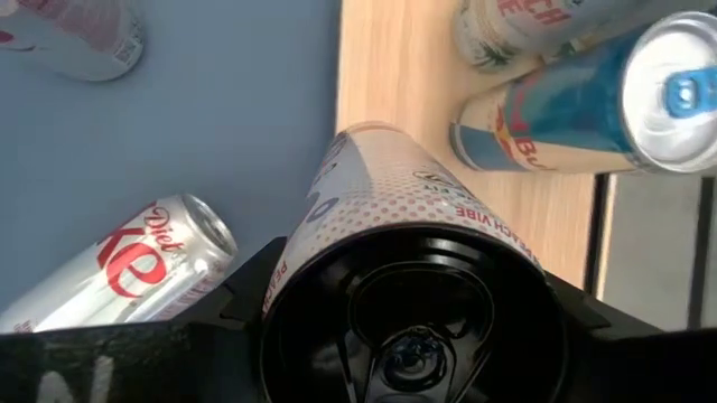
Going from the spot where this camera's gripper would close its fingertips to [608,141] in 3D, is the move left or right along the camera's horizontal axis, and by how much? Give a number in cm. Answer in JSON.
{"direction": "right", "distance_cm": 7.5}

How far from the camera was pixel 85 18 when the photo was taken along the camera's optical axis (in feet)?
0.581

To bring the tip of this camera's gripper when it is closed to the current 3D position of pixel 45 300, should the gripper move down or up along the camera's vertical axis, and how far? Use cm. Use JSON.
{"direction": "down", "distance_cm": 3.7}

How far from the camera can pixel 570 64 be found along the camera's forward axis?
140 millimetres

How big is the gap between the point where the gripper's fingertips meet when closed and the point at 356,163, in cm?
3.4

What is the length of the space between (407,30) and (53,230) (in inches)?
10.84

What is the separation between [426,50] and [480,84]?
0.141ft

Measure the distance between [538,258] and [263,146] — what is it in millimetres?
218

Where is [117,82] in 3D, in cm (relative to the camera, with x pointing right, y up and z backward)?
(-16.9, 8.4, -24.8)

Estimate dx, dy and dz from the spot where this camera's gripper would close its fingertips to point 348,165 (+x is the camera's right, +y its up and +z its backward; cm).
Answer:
(-1.5, 3.1, -1.0)

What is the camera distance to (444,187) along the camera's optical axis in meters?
0.092

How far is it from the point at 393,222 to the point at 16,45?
0.202 m

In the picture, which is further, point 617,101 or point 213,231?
point 213,231

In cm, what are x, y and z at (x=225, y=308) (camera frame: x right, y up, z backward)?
(-2.4, -1.9, -6.5)

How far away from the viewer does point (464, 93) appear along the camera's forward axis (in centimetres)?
24.3

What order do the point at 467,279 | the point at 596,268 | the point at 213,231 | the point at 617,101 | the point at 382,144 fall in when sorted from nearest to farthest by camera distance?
the point at 467,279, the point at 617,101, the point at 382,144, the point at 213,231, the point at 596,268

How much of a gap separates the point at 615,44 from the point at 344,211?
11.6 centimetres

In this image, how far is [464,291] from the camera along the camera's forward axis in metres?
0.072

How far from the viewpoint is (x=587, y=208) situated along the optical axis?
26.7cm

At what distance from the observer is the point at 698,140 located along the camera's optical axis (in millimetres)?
123

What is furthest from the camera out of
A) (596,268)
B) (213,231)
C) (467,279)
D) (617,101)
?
(596,268)

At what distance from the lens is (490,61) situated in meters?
0.221

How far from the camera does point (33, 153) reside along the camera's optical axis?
0.796 feet

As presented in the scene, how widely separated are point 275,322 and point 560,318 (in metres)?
0.050

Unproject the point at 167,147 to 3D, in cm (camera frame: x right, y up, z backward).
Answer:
(-14.0, 4.0, -25.8)

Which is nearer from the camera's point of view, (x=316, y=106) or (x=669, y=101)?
(x=669, y=101)

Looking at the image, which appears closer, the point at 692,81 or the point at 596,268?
the point at 692,81
